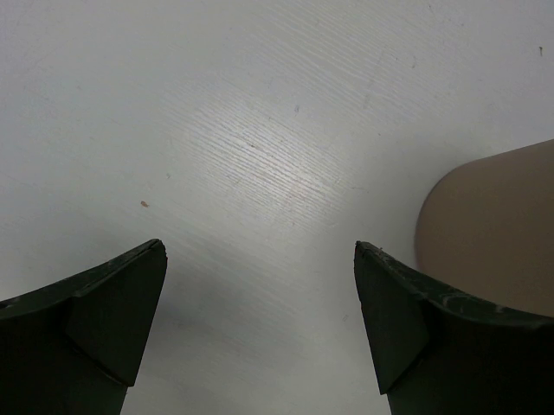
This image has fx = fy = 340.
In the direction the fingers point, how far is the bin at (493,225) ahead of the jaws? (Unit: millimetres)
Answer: approx. 51 mm
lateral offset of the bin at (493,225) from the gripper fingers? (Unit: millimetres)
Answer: right 150 mm
